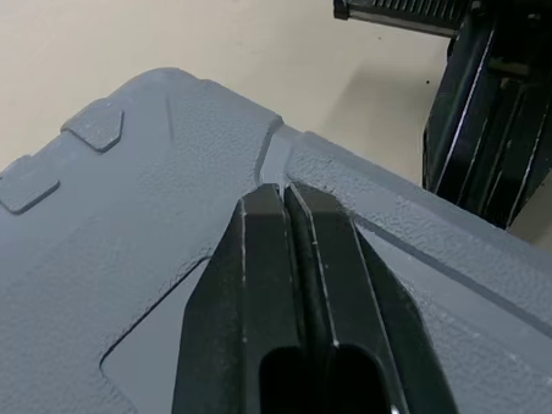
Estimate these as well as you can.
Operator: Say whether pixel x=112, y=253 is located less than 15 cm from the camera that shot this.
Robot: Yes
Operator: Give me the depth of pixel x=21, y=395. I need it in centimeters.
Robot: 8.4 cm
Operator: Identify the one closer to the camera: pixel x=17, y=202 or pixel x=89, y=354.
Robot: Pixel x=89, y=354
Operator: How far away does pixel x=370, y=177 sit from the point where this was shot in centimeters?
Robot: 11.1 cm
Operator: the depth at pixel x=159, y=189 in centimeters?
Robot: 11.0 cm
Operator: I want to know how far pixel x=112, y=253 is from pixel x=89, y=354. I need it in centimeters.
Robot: 2.2 cm
